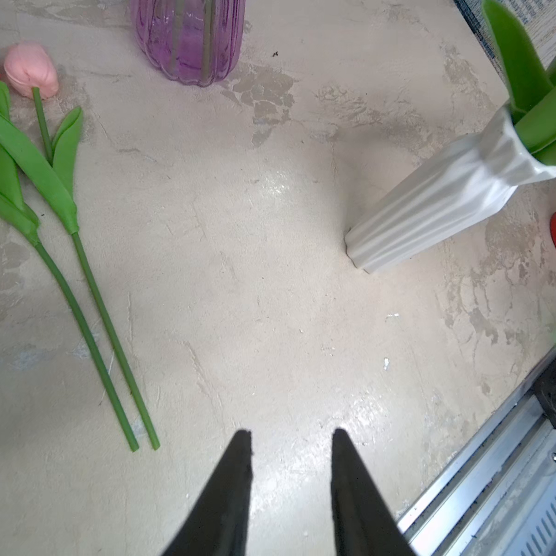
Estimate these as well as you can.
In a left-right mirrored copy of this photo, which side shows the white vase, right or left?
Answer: left
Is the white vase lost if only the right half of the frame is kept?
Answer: no
